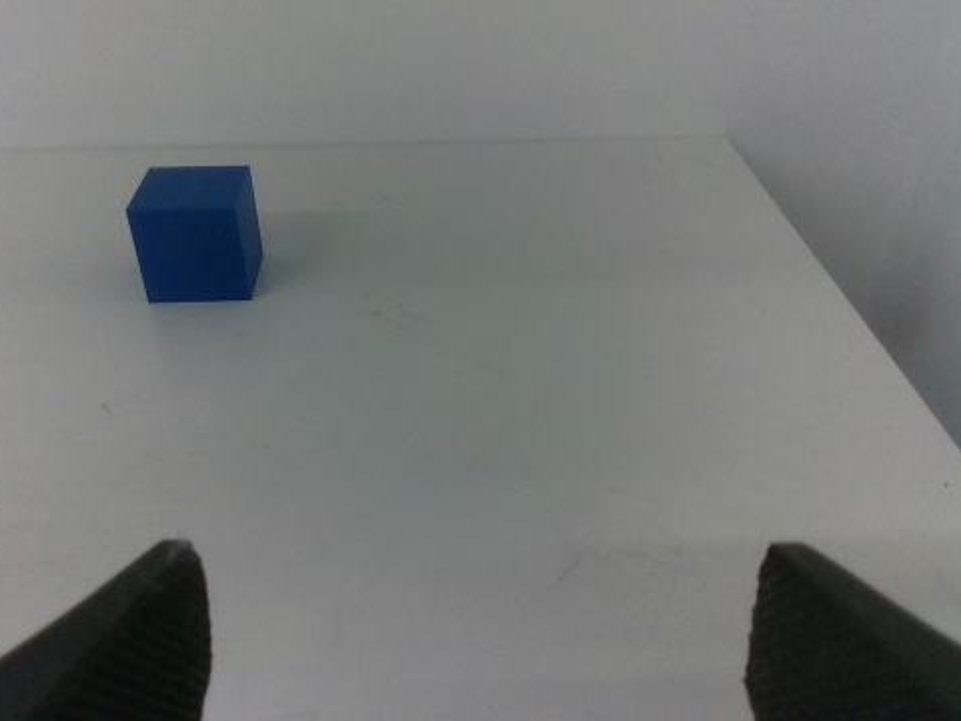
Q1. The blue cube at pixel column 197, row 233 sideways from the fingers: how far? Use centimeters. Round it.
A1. I'd say 12 cm to the left.

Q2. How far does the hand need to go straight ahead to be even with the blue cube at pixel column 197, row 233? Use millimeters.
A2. The blue cube at pixel column 197, row 233: 327 mm.

